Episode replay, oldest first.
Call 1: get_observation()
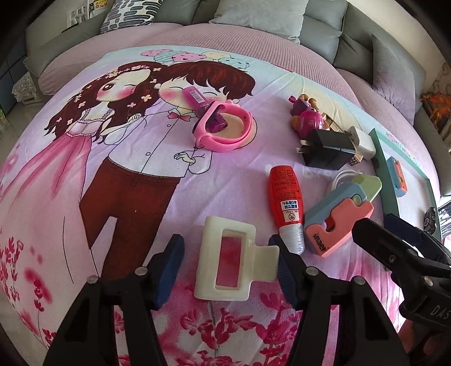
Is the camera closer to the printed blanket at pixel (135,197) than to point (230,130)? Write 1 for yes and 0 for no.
1

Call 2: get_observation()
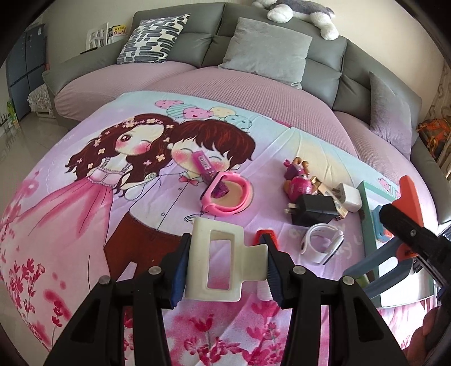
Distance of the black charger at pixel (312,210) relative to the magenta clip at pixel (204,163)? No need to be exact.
The segment joining the magenta clip at pixel (204,163) and the black charger at pixel (312,210) has a length of 156 millimeters.

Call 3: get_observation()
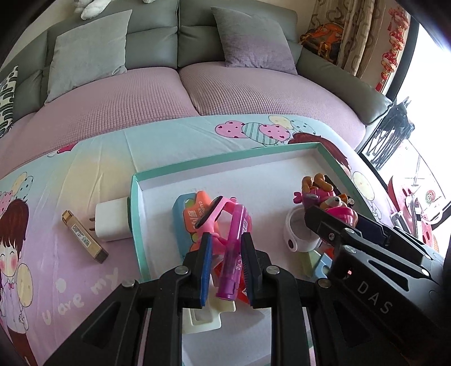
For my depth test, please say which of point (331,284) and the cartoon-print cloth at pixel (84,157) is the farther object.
Comparing how far point (331,284) and the cartoon-print cloth at pixel (84,157) are from the camera, the farther is the cartoon-print cloth at pixel (84,157).

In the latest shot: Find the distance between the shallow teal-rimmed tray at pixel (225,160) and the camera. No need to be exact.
Seen from the camera, the shallow teal-rimmed tray at pixel (225,160) lies at a depth of 215 millimeters.

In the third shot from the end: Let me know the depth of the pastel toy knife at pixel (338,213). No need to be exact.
Relative to the camera, the pastel toy knife at pixel (338,213) sits at a depth of 118 millimeters.

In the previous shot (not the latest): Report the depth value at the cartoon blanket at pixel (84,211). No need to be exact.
The camera is separated from the cartoon blanket at pixel (84,211) by 165 millimeters.

